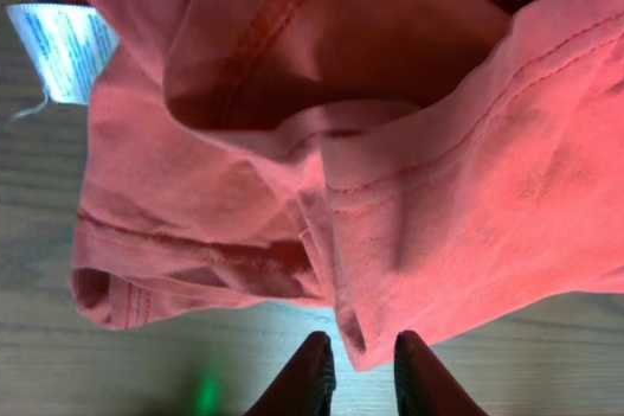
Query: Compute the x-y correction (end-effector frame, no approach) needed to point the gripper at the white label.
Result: 91 mm left and 68 mm up should do it.
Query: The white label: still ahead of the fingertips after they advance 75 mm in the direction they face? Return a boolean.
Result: False
